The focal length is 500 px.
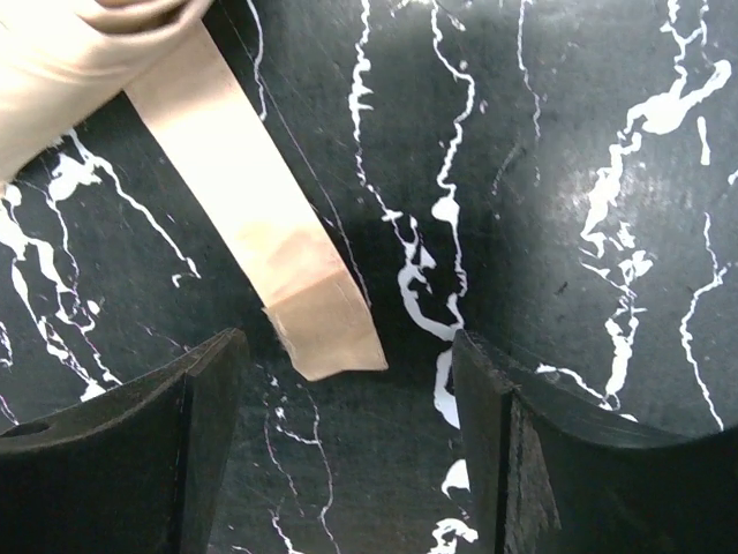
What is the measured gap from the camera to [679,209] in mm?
126

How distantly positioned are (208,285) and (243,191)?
3.5cm

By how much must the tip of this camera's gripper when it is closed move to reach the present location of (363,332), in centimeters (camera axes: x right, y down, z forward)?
(0.5, -0.2, 0.8)

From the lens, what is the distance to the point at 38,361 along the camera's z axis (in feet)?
0.608

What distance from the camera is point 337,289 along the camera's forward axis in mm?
151

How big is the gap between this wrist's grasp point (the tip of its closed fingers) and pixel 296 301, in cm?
2.1

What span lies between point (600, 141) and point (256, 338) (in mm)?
116

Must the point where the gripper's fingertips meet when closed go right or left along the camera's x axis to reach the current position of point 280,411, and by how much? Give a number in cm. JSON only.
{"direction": "left", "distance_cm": 2.5}

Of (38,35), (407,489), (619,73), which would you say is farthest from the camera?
(407,489)

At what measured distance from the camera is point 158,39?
0.088 meters

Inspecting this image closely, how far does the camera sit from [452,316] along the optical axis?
0.491 ft

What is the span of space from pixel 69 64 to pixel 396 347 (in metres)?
0.111

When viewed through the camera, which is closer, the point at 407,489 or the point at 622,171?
the point at 622,171

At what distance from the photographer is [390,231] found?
0.464 ft

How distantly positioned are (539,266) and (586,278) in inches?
0.54

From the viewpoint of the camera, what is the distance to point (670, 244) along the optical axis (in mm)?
130

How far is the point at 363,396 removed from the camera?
0.168 m

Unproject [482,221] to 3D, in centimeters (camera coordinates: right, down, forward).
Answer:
(3.1, -1.5, 13.6)

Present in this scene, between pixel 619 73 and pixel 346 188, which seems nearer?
pixel 619 73

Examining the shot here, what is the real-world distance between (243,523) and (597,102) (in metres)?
0.199

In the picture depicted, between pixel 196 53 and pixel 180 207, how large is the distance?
1.71 inches

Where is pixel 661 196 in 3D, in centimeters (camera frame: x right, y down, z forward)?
(7.4, -2.0, 12.6)

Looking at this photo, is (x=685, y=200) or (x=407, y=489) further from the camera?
(x=407, y=489)

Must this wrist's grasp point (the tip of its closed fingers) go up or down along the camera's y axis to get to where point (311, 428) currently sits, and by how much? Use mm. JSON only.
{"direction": "down", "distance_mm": 35}

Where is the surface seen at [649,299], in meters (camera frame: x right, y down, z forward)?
(0.078, 0.006, 0.137)

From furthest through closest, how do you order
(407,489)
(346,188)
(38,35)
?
(407,489)
(346,188)
(38,35)

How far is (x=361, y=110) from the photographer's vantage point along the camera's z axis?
0.423 ft
